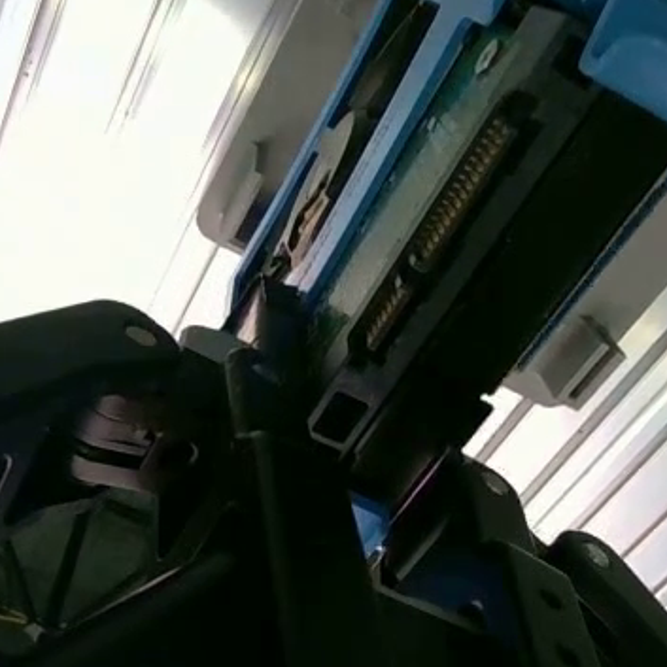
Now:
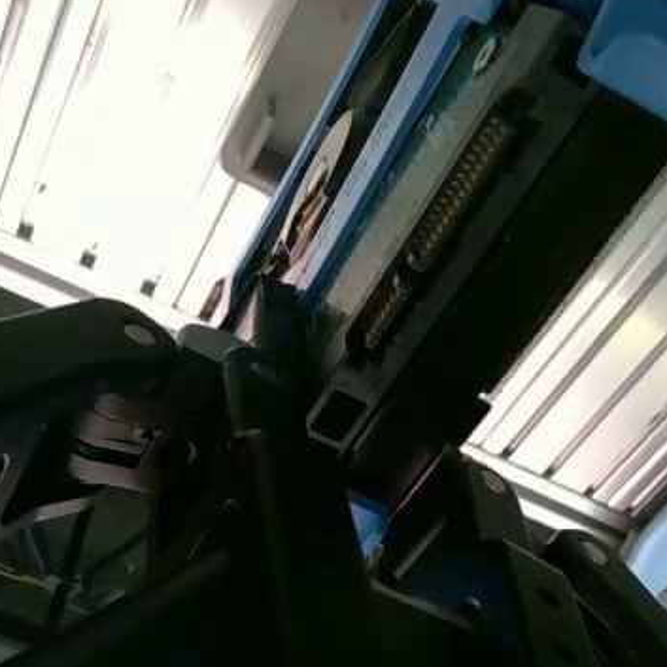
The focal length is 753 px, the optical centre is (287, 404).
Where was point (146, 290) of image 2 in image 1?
hidden
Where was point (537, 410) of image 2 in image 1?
[587, 509]
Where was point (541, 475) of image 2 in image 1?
hidden
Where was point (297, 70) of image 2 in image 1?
[296, 106]
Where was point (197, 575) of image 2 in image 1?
on the gripper
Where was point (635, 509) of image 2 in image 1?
out of view
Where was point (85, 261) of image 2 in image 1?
hidden
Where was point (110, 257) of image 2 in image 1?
hidden
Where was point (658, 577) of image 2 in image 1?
out of view
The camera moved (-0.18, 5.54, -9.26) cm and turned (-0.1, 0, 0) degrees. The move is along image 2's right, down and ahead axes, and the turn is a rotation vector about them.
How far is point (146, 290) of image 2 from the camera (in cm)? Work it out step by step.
Match in image 1: hidden, so can't triangulate
Depth: about 47.5 cm
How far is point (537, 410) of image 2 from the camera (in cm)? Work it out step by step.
Match in image 1: (587, 509)
Lens distortion: small
Without the rotation = (587, 509) rotated by (0.1, 0, 0) degrees = (587, 508)
Disparity in y = 508 - 410 = 98 px
Pixels from centre = 508 - 404 = 104 px
Depth = (focal length * move down - pixels from centre * move ahead) / disparity = (753 * 5.54 - 104 * (-9.26)) / 98 = (4171.62 - (-963.04)) / 98 = 5134.66 / 98 = 52.4 cm
